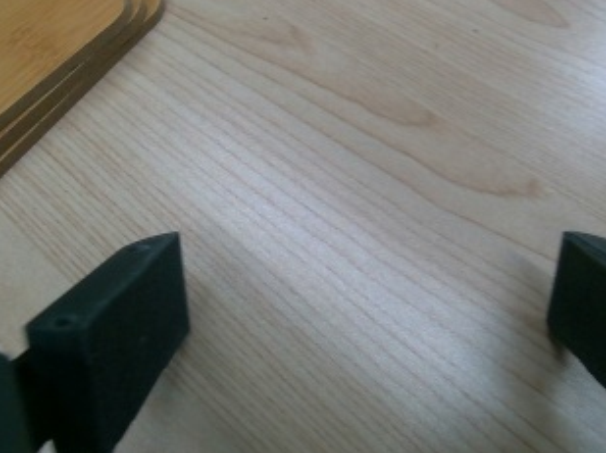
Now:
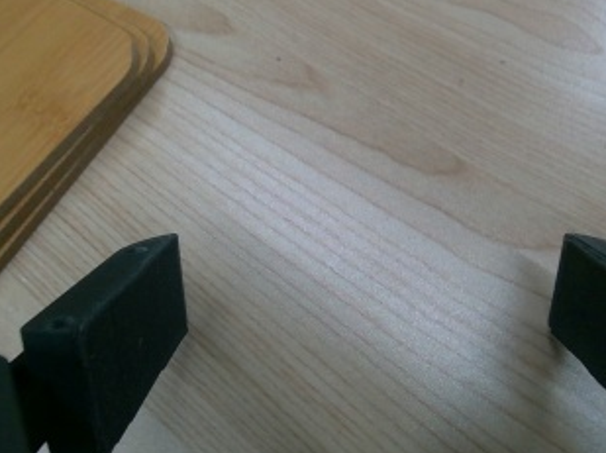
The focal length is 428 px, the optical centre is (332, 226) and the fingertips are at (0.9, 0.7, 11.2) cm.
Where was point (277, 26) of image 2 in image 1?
out of view
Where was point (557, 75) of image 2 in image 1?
[527, 44]
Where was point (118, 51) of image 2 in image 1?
out of view
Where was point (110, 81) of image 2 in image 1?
[103, 22]
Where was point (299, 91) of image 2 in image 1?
[282, 47]
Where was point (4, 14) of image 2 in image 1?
out of view
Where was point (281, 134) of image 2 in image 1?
[264, 84]
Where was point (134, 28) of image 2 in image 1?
out of view
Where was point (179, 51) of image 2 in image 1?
[171, 8]
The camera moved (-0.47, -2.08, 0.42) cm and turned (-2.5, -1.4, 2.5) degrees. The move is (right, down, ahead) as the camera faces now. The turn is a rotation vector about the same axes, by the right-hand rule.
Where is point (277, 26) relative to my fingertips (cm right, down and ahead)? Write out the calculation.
Match in image 1: out of view, so can't triangulate
Estimated depth ≈ 13.3 cm
Right of the camera = (x - centre x) × depth / focal length = (277 - 332) × 13.3 / 428 = -1.7 cm
Down from the camera = (y - centre y) × depth / focal length = (26 - 226) × 13.3 / 428 = -6.2 cm
Offset = (right, down, depth) - fingertips = (-1.7, -6.2, 13.3) - (0.9, 0.7, 11.2) = (-2.6, -6.9, 2.1) cm
Between the fingers? no
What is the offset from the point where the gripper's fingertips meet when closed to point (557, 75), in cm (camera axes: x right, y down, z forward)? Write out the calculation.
Match in image 1: (527, 44)
Lens distortion: small
Corrected for the turn = (527, 44) rotated by (2.5, 1.4, -2.5) degrees = (535, 10)
Parallax in y = 10 - 75 = -65 px
Pixels from centre = 10 - 226 = -216 px
Depth = (focal length × move down - pixels from centre × move ahead) / parallax = (428 × (-2.08) - (-216) × 0.42) / (-65) = (-890.24 - (-90.72)) / (-65) = -799.52 / (-65) = 12.3 cm
Right of the camera = (x - centre x) × depth / focal length = (557 - 332) × 12.3 / 428 = 6.5 cm
Down from the camera = (y - centre y) × depth / focal length = (75 - 226) × 12.3 / 428 = -4.3 cm
Offset = (right, down, depth) - fingertips = (6.5, -4.3, 12.3) - (0.9, 0.7, 11.2) = (5.6, -5.0, 1.1) cm
Between the fingers? no
